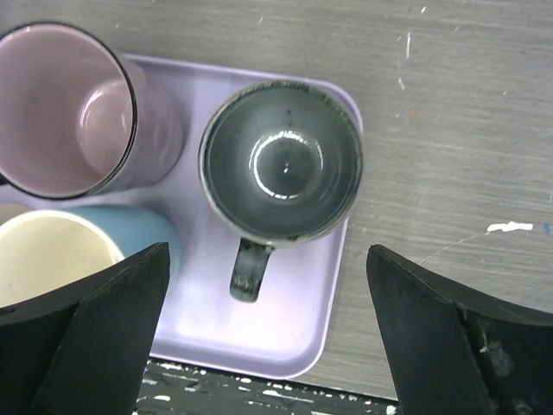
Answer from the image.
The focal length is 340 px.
1. ok so the purple cup seen at (60,112) and the point at (438,374), which one is further away from the camera in this shot
Return JSON.
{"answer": "purple cup seen at (60,112)"}
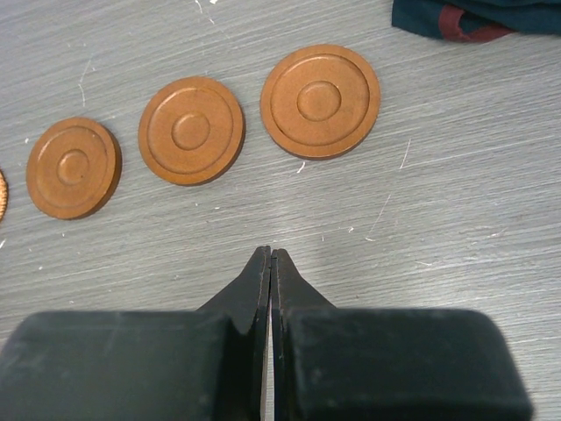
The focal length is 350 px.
2. ok so the point at (251,147) and the point at (467,353), which one is further away from the camera in this shot
Return JSON.
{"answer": "point at (251,147)"}
